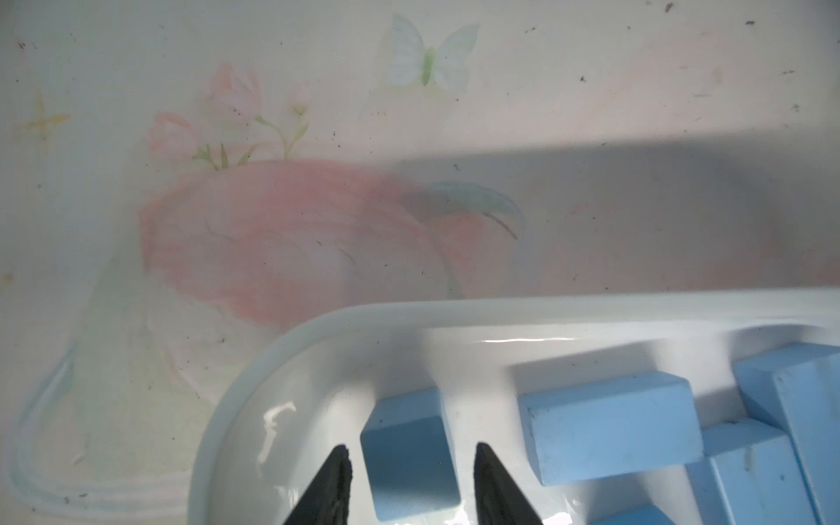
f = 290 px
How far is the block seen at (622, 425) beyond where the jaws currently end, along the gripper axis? 14 mm.
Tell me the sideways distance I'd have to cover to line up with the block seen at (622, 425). 80 mm to the right.
